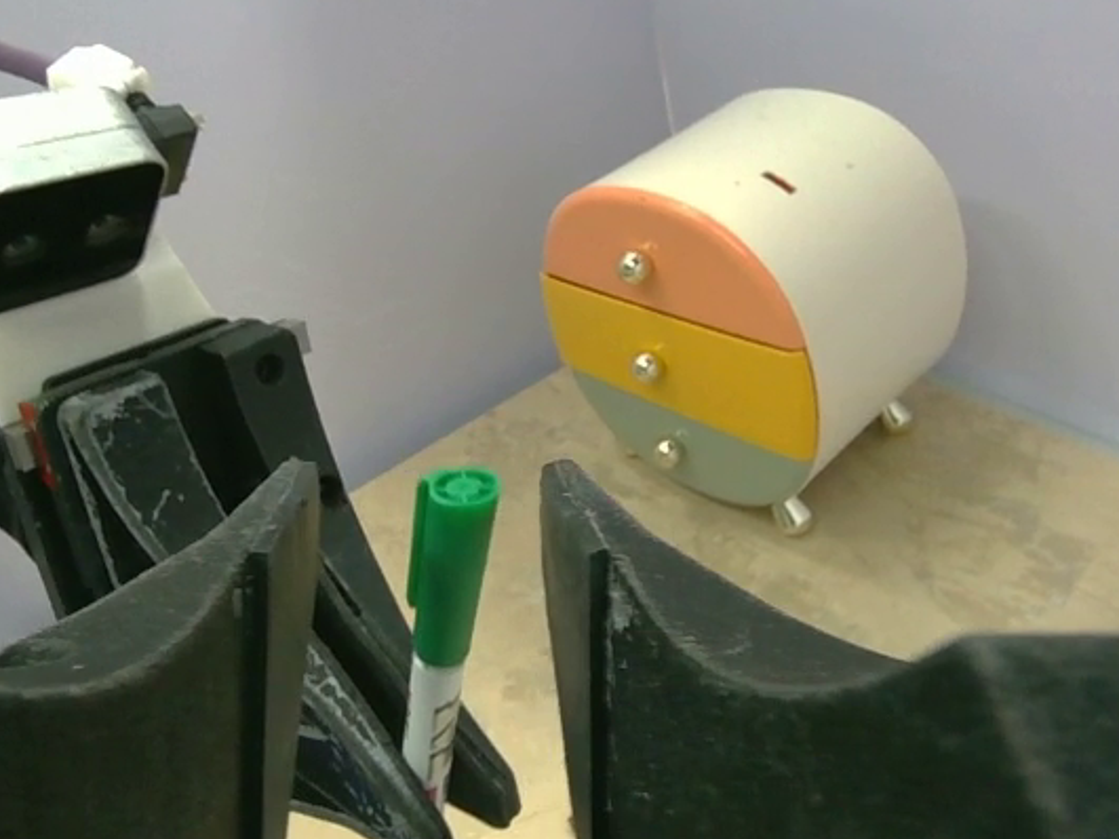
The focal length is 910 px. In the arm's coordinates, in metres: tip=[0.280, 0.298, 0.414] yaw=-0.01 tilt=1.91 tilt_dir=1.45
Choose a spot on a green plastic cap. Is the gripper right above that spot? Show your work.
Green plastic cap: at (462, 490)
Going straight down, the gripper lands at: (433, 489)
Gap right in the picture ≈ 0.005 m
Gap up in the picture ≈ -0.002 m
Picture right, in the arm's axes = (cos(yaw), sin(yaw)) = (cos(-0.01), sin(-0.01)) = (1.000, -0.010)
Picture up, in the arm's axes = (-sin(yaw), cos(yaw)) = (0.010, 1.000)
Move = gap right · picture right + gap up · picture up = 0.005 · (1.000, -0.010) + (-0.002) · (0.010, 1.000) = (0.005, -0.002) m
New position = tip + move = (0.280, 0.298) + (0.005, -0.002) = (0.285, 0.296) m
Distance to move = √(0.005² + (-0.002)²) = 0.005 m
Lined up (within 0.02 m)? 0.005 < 0.02, so yes
